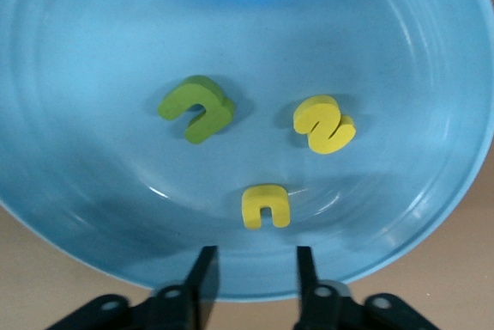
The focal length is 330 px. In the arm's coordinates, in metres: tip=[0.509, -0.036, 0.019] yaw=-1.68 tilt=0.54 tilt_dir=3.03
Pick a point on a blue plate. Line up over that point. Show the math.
Blue plate: pixel (87, 32)
Spot straight below the gripper: (257, 244)
Error right in the picture ≈ -0.054 m
Error up in the picture ≈ 0.111 m
Picture right, in the arm's axes = (cos(yaw), sin(yaw)) = (cos(-1.68), sin(-1.68)) = (-0.109, -0.994)
Picture up, in the arm's axes = (-sin(yaw), cos(yaw)) = (0.994, -0.109)
Move = error right × picture right + error up × picture up = -0.054 × (-0.109, -0.994) + 0.111 × (0.994, -0.109) = (0.116, 0.042) m
Goal = tip + move = (0.509, -0.036) + (0.116, 0.042) = (0.625, 0.006) m
Length of the move = √(0.116² + 0.042²) = 0.123 m
Already lined up (within 0.02 m)? 0.123 ≥ 0.02, so no
